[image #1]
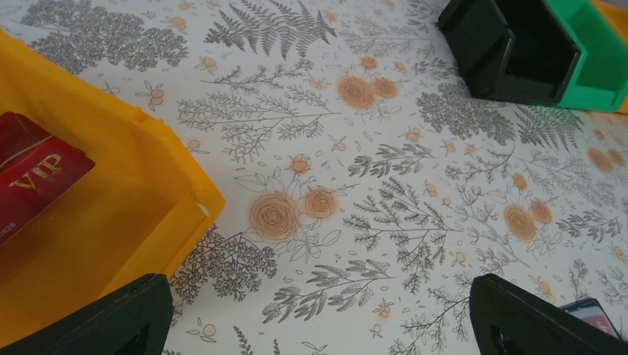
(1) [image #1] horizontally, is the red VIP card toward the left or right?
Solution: left
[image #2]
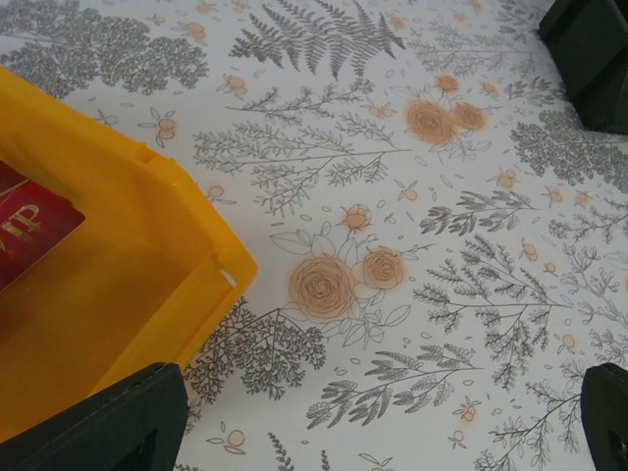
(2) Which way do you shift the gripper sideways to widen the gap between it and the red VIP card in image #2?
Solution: right
